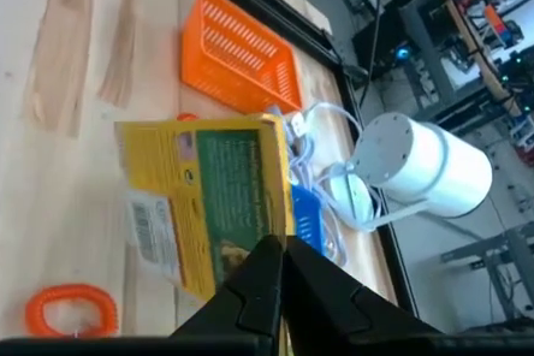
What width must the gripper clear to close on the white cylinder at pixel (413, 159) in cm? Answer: To fit around the white cylinder at pixel (413, 159), the fingers should spread 9.7 cm.
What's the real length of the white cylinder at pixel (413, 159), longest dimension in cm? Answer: In real life, the white cylinder at pixel (413, 159) is about 17.1 cm long.
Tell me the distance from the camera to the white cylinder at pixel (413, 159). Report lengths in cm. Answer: The z-distance from the camera to the white cylinder at pixel (413, 159) is 43.7 cm.
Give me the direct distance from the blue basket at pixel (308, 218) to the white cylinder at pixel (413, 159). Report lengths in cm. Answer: As the crow flies, the blue basket at pixel (308, 218) to the white cylinder at pixel (413, 159) is 15.1 cm.
